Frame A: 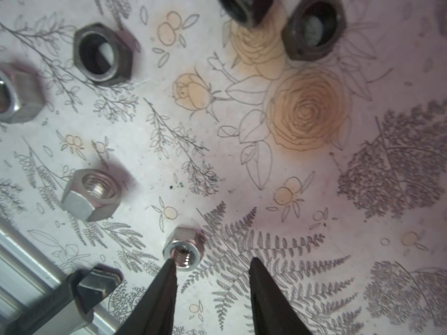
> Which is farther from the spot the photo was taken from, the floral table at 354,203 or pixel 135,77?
The more distant is the floral table at 354,203.
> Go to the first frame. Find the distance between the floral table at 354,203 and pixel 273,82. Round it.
Looks like 8 cm.
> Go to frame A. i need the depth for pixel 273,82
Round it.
It's about 9 cm away.
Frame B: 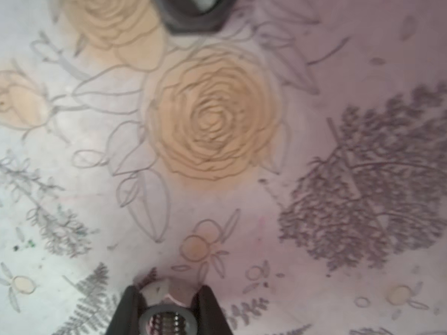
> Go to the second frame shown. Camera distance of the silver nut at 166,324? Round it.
It's 9 cm away.
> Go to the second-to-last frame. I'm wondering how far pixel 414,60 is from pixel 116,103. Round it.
Estimated: 14 cm.
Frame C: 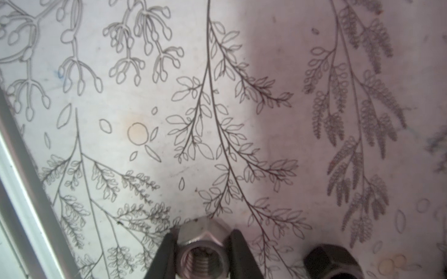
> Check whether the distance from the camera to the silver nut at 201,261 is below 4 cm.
Nope.
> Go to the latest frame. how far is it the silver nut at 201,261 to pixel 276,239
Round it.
They're about 4 cm apart.
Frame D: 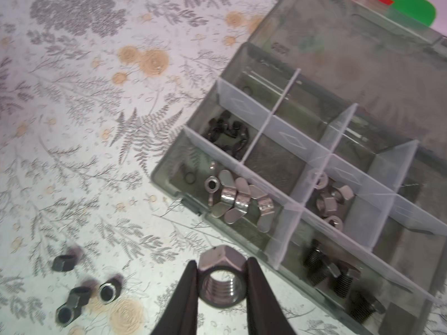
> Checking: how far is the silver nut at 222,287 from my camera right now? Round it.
I'd say 8 cm.
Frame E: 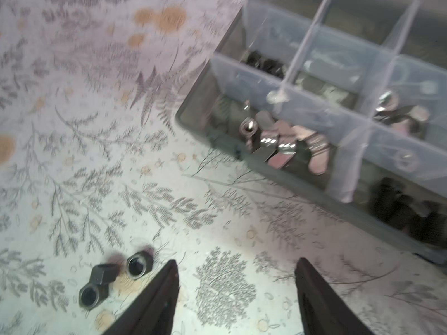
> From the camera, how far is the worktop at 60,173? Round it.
23 cm from the camera.
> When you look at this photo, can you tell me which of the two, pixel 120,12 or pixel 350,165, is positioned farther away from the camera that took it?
The farther one is pixel 120,12.
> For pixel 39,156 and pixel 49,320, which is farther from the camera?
It's pixel 39,156.
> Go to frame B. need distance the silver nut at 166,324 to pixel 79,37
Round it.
I get 9 cm.
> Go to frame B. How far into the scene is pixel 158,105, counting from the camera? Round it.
I'd estimate 7 cm.
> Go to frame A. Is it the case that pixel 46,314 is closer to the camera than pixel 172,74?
Nope.
